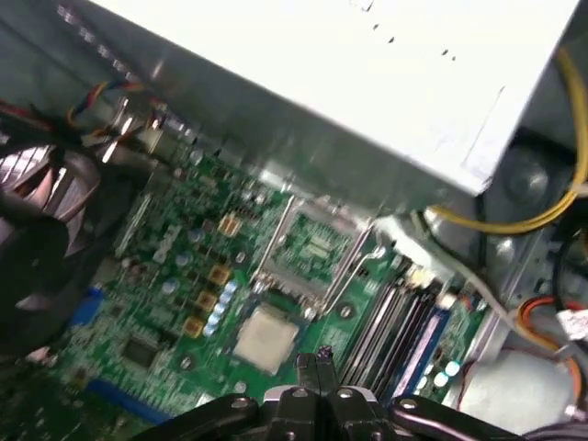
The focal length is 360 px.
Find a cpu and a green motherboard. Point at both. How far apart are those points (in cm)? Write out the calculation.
Cpu: at (267, 335), depth ≈ 22.6 cm
Green motherboard: at (157, 304), depth ≈ 23.1 cm
Offset in the image plane ≈ 7.3 cm
Depth offset = 23.1 - 22.6 = 0.5 cm
Distance = √(offset in the image plane² + depth offset²) = √(7.3² + 0.5²) = 7.3 cm
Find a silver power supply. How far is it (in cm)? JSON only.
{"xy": [367, 83], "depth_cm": 9.2}
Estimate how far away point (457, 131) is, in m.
0.092
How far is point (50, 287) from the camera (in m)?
0.170
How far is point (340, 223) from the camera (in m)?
0.231
